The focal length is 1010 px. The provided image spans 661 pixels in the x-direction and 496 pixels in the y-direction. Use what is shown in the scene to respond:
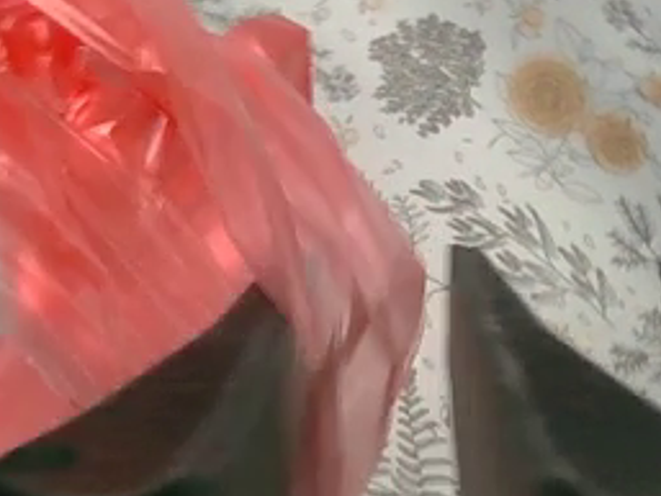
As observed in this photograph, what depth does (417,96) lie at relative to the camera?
19.01 inches

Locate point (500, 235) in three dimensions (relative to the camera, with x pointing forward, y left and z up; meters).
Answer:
(0.471, -0.079, 0.006)

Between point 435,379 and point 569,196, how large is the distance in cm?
10.9

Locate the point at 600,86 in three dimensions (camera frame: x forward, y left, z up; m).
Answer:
(0.492, -0.135, 0.081)

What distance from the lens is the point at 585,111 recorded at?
48.8 cm

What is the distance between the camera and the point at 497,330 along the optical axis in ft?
0.361

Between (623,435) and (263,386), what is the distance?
33 millimetres

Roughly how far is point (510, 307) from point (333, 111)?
1.200ft

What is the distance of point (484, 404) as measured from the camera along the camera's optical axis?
3.91 inches

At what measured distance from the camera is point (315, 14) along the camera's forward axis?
489 millimetres

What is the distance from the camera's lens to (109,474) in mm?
73

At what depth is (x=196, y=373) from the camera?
0.099m

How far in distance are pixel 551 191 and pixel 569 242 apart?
0.026 meters

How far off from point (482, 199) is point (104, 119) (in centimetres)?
32.3

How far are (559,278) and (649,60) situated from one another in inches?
4.93

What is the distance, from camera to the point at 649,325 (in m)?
0.466

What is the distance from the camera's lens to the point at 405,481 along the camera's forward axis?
44.3 centimetres

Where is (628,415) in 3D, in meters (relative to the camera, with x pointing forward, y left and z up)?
(0.087, -0.026, -0.014)
